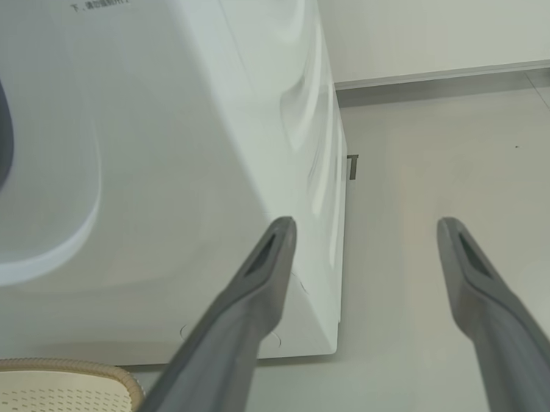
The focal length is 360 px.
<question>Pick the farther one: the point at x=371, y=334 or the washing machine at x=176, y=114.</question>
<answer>the point at x=371, y=334</answer>
